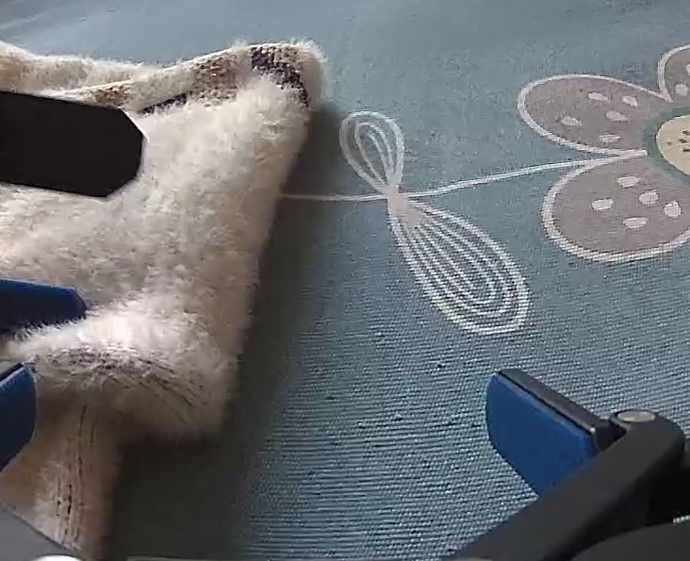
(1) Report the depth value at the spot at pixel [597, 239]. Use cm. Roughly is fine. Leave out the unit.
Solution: 23
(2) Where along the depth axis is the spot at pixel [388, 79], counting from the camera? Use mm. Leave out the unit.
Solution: 312
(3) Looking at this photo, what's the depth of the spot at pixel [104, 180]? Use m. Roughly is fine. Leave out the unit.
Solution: 0.12
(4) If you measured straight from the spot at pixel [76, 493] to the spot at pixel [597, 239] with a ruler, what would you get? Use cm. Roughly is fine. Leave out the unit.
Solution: 18
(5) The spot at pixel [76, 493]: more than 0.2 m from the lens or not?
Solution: No
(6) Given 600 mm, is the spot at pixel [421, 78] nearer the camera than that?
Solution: Yes
